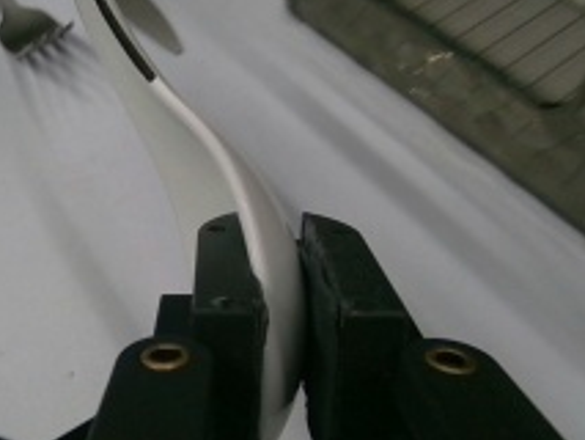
Please compare the white spoon located at (182, 149) and the spot at pixel (243, 207) and say which is nearer to the camera. The spot at pixel (243, 207) is closest.
How far back from the lens is the spot at pixel (352, 196)? That's 18.3 centimeters.
closest to cam between the spot at pixel (449, 268) and the spot at pixel (92, 127)? The spot at pixel (449, 268) is nearer the lens.
Looking at this photo, what's the depth of the spot at pixel (31, 207)? I'd say 18.2 centimeters.
For this image, is the camera closer to the spot at pixel (569, 163) or not, when compared with the spot at pixel (265, 265)? No.
